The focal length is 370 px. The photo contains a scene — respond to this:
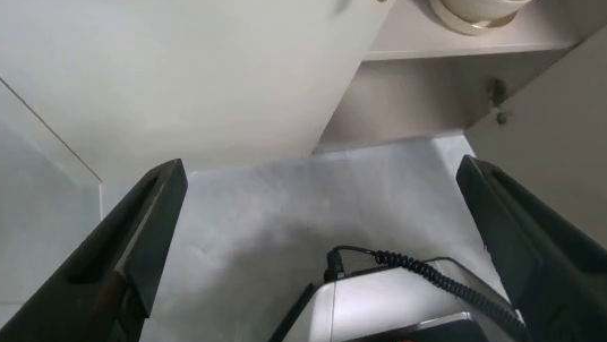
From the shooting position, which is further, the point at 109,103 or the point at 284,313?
the point at 284,313

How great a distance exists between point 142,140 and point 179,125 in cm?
7.2

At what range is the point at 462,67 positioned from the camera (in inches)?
34.04

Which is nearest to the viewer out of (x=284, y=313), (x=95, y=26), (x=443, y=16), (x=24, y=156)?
(x=95, y=26)

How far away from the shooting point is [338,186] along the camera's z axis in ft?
2.857

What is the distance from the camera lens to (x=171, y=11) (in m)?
0.327

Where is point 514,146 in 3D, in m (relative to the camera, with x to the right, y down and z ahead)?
(0.433, -0.050, 0.754)

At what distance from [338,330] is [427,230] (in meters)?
0.436

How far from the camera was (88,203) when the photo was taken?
66.1cm

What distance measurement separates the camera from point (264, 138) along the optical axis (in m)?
0.672

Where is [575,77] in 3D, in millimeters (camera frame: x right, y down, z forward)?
(452, -155, 612)

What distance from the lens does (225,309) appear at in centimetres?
72.7

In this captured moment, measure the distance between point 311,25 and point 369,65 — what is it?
511mm

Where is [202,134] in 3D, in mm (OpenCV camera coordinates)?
(-164, -59, 595)

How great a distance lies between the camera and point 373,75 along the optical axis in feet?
2.858

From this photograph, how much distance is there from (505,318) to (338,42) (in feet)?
1.672

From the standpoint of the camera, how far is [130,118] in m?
0.490

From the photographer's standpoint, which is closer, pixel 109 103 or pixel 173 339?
pixel 109 103

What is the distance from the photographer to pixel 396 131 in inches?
33.39

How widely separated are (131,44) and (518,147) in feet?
2.365

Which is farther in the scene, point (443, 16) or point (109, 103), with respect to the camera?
point (443, 16)

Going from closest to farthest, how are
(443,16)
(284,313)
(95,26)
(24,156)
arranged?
1. (95,26)
2. (24,156)
3. (443,16)
4. (284,313)

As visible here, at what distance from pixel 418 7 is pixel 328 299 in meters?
0.464
